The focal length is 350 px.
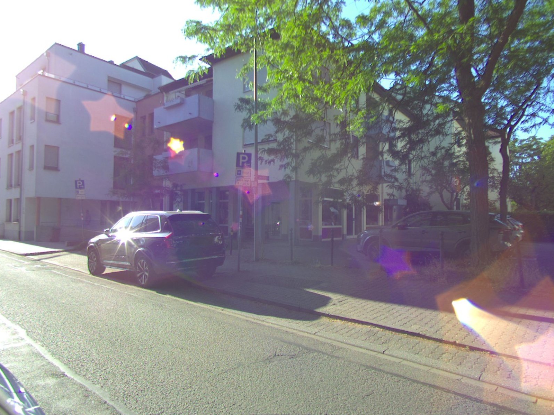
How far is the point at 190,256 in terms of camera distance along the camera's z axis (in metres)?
7.99

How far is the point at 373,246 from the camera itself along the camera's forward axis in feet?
35.2

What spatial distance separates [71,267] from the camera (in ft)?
38.4

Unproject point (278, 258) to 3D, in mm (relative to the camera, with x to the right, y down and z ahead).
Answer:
(69, 1724, 12050)

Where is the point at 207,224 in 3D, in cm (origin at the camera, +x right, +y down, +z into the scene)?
(-172, 41, 854)

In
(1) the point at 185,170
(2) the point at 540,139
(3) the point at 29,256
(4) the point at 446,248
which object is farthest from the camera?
(2) the point at 540,139

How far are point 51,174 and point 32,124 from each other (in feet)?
10.7

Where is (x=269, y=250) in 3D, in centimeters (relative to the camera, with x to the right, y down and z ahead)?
(-33, 177, 1455)

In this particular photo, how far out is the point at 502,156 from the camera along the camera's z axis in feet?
141

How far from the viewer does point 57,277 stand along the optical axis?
9387 millimetres

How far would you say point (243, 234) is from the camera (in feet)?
57.2

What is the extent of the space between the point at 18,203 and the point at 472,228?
27074 millimetres

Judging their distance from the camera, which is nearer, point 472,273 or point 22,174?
point 472,273

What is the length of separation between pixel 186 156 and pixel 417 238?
12.7m

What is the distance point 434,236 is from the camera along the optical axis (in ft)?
31.8

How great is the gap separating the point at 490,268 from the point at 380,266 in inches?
116

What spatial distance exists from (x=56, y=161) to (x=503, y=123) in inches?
950

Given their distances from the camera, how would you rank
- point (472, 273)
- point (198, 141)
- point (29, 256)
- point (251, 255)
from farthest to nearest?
point (198, 141), point (29, 256), point (251, 255), point (472, 273)

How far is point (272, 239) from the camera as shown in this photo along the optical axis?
18739 millimetres

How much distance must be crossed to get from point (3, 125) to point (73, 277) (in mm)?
23496

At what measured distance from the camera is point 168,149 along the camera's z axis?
743 inches

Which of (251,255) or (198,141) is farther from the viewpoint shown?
(198,141)

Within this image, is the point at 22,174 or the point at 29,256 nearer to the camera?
the point at 29,256
